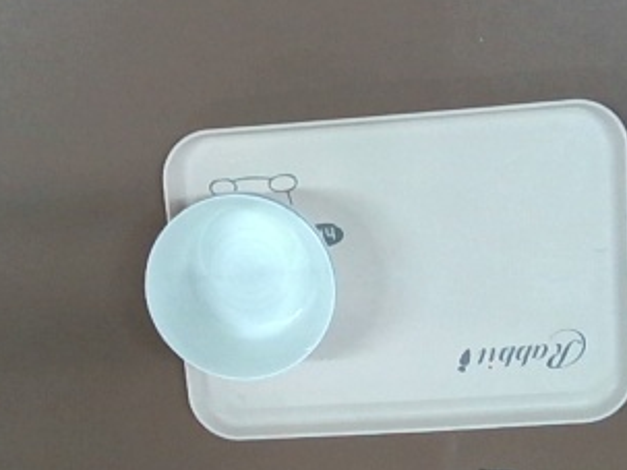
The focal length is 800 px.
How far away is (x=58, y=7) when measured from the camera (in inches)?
20.78

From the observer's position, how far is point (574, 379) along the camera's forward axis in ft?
1.842

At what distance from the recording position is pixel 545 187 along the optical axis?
1.749 feet

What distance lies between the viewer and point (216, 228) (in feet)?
1.757

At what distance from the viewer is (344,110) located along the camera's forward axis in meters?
0.532

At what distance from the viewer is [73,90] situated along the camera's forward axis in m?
0.540

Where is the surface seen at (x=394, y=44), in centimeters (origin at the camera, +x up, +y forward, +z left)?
(12.5, 52.0, -5.2)

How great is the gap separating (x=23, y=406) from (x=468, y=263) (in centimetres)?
34.0

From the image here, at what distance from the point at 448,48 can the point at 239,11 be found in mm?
139

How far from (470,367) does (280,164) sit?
19.2 centimetres

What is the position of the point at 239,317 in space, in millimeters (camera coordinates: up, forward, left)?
(-55, 549, 51)

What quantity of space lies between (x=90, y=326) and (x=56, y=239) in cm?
6.7

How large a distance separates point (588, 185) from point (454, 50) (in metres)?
0.126

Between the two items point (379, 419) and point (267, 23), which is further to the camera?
point (379, 419)

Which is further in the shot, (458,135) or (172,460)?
(172,460)

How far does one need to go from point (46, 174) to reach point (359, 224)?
0.220m

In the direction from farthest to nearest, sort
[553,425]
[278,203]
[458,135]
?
1. [553,425]
2. [458,135]
3. [278,203]

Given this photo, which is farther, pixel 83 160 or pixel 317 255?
pixel 83 160

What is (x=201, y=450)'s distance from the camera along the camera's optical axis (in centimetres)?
59.3

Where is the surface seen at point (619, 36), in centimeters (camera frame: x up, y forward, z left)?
(12.8, 51.1, -19.6)

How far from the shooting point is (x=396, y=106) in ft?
1.736

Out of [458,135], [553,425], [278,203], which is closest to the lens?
[278,203]

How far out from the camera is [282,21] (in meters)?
0.521
